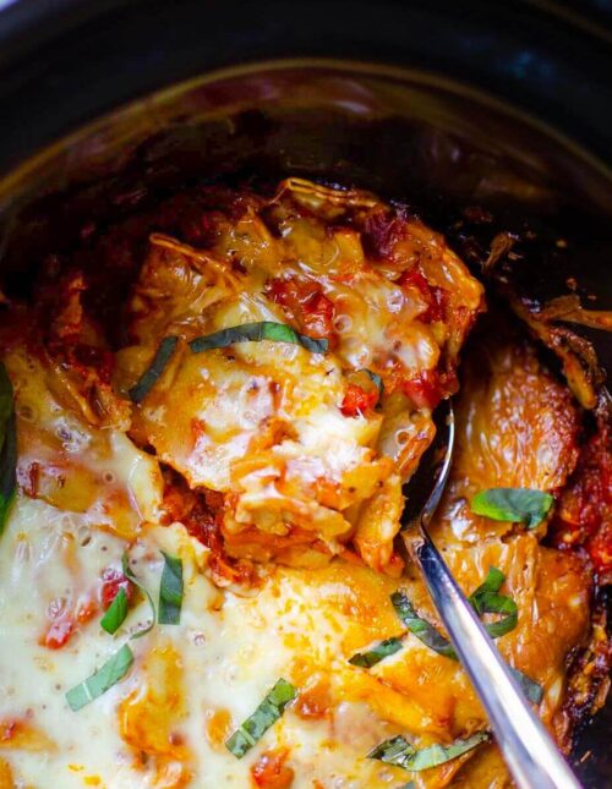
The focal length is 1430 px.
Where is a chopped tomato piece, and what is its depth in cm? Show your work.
Pixel: (305, 306)
Edges: (276, 279), (334, 335)
Size in the image = sqrt((334 - 276)**2 + (335 - 279)**2) = 81 px
True size ~ 2.0 cm
Depth = focal length * true size / size in the image = 1430 * 2.0 / 81 = 35.3 cm
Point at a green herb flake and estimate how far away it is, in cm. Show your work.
Pixel: (257, 337)
Edges: (191, 340), (327, 340)
Size in the image = 327 - 191 = 136 px
True size ~ 3.4 cm
Depth = focal length * true size / size in the image = 1430 * 3.4 / 136 = 35.8 cm
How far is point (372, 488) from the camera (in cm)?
34.7
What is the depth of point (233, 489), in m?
0.35
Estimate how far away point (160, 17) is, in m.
0.29
